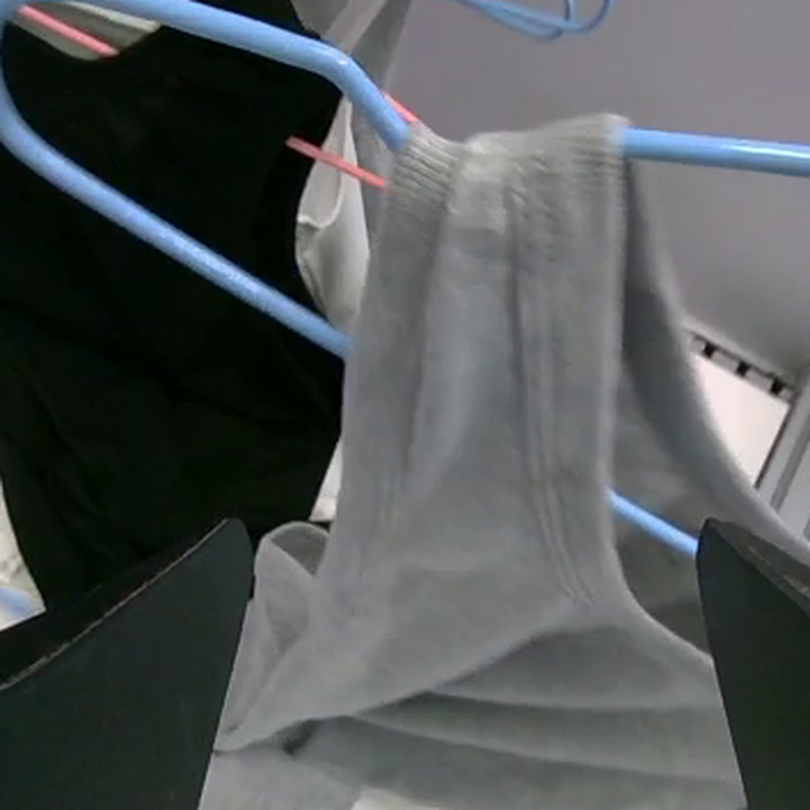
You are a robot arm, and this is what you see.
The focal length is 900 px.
For the fingers to line up with the black garment at (147, 410), the hand should shift 20 cm left.
Looking down the gripper's axis, the fingertips are behind the black garment at (147, 410) by 27 cm.
